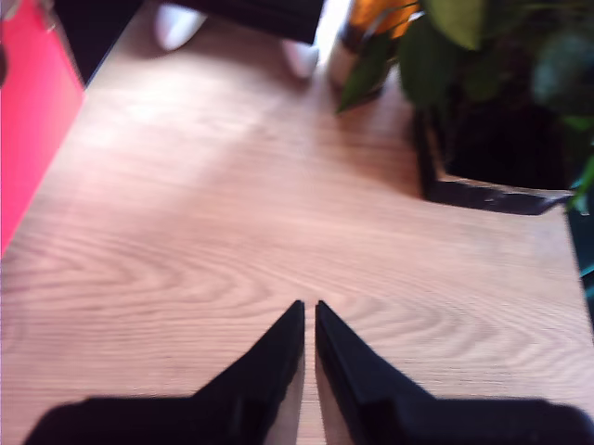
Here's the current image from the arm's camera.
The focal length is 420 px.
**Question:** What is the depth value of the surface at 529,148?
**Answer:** around 15.8 inches

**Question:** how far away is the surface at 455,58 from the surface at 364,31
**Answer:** around 4.5 inches

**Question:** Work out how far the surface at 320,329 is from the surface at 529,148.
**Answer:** around 14.7 inches

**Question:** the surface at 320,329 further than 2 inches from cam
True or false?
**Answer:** true

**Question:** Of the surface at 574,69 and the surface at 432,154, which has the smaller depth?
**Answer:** the surface at 574,69

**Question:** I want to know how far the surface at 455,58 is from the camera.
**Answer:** around 11.0 inches

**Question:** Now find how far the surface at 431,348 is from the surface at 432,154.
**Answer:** around 6.2 inches

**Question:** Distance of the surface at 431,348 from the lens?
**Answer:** around 12.4 inches

